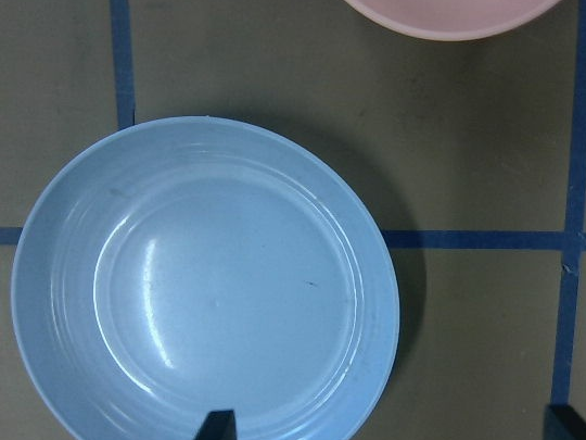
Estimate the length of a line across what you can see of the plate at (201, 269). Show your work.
Actual span ≈ 20.0 cm
Edge pixels: (12, 276), (397, 325)
Apparent span = √((397 − 12)² + (325 − 276)²) = 388 px
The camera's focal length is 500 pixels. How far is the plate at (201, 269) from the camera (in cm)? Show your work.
Depth = focal length × actual span / apparent span = 500 × 20.0 / 388 = 25.8 cm
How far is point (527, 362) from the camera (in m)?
0.283
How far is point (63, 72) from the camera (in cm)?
26.5
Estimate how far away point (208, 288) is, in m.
0.277
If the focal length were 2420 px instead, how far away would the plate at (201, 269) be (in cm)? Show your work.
Depth = focal length × actual span / apparent span = 2420 × 20.0 / 388 = 124.7 cm
